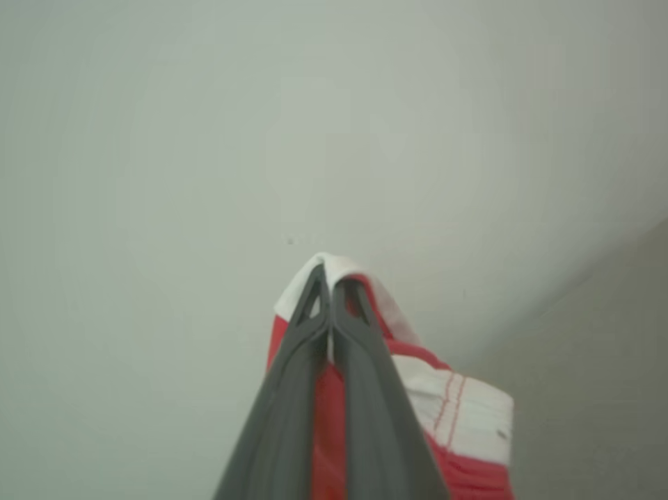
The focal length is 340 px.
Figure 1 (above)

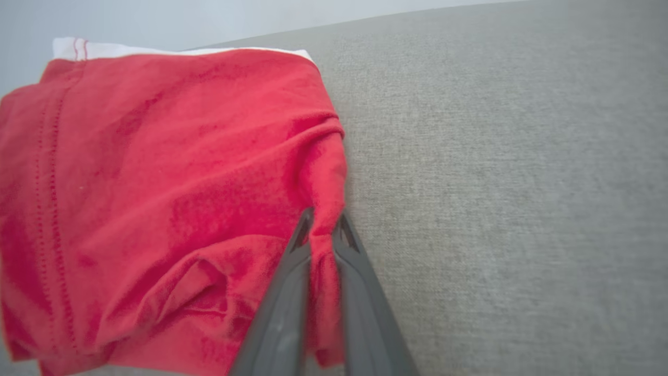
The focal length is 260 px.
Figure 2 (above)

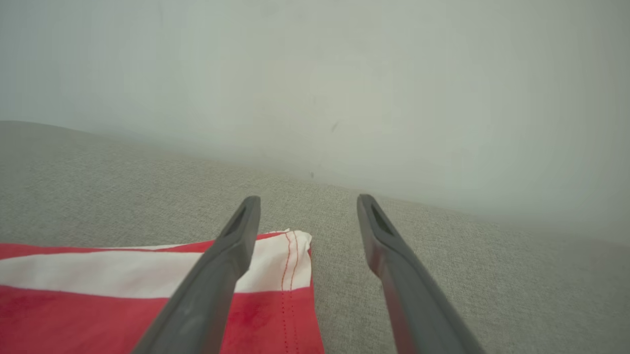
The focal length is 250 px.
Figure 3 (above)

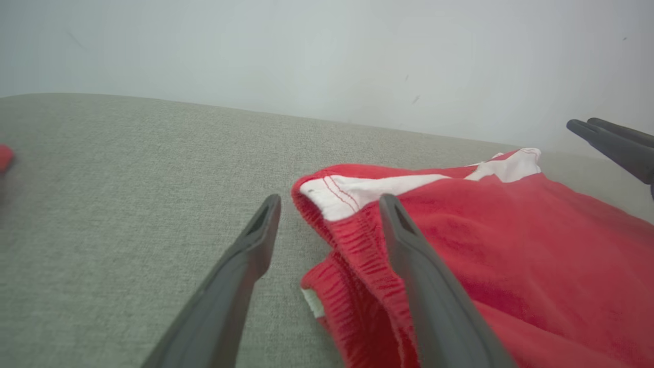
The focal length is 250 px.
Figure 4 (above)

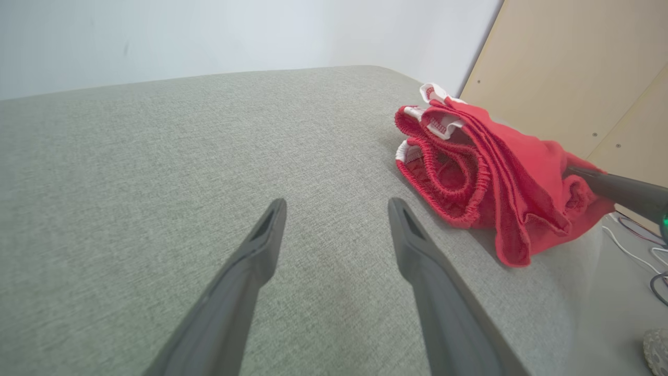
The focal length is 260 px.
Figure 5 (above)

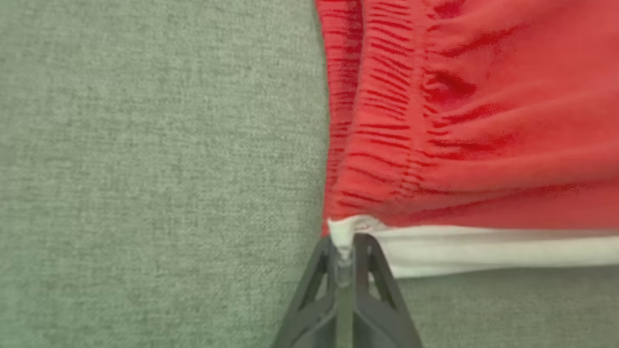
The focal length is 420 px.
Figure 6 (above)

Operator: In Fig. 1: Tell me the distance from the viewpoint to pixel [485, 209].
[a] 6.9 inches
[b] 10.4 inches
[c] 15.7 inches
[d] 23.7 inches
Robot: [d] 23.7 inches
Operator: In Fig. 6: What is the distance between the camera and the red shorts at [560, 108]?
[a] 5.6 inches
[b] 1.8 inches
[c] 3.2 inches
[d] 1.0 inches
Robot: [a] 5.6 inches
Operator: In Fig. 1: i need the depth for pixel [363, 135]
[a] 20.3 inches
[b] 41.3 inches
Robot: [a] 20.3 inches
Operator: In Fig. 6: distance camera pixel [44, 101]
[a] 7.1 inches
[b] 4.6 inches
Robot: [b] 4.6 inches
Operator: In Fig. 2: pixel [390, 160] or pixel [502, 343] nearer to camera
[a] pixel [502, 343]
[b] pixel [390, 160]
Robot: [a] pixel [502, 343]
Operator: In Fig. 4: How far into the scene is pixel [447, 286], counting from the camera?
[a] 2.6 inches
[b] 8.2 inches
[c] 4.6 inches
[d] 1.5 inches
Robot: [a] 2.6 inches
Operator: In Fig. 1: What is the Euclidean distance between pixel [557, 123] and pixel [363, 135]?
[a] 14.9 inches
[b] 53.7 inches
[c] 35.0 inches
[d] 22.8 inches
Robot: [a] 14.9 inches
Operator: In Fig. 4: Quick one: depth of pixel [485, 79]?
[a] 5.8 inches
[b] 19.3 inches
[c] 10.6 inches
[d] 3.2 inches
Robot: [b] 19.3 inches
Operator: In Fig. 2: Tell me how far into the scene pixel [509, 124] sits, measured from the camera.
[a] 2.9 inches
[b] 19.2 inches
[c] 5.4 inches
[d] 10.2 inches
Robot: [c] 5.4 inches
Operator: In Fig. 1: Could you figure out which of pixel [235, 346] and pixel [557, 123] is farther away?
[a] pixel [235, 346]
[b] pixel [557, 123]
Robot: [b] pixel [557, 123]
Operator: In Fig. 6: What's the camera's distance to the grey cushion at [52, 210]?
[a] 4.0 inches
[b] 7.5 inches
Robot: [a] 4.0 inches
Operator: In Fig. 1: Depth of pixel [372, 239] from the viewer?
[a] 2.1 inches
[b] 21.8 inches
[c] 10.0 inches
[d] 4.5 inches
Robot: [b] 21.8 inches
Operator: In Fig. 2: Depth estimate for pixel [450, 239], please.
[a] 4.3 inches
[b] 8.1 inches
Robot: [a] 4.3 inches
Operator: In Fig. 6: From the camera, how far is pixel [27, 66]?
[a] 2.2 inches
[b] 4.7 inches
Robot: [b] 4.7 inches
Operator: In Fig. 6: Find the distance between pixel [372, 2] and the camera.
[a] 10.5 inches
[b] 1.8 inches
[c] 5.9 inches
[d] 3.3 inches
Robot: [c] 5.9 inches
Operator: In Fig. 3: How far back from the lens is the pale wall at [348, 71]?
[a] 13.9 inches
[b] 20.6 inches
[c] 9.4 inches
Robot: [a] 13.9 inches
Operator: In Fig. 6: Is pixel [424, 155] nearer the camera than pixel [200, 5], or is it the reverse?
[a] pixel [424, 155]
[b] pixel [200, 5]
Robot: [a] pixel [424, 155]
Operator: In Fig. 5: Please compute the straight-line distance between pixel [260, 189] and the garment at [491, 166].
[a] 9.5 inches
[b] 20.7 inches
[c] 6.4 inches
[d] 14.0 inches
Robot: [c] 6.4 inches
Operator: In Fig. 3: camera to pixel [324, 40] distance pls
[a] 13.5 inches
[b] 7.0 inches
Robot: [a] 13.5 inches
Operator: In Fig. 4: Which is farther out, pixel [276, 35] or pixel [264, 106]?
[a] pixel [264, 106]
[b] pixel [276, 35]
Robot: [a] pixel [264, 106]
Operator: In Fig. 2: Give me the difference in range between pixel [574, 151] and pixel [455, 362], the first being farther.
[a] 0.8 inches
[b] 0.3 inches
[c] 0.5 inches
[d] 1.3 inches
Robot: [d] 1.3 inches
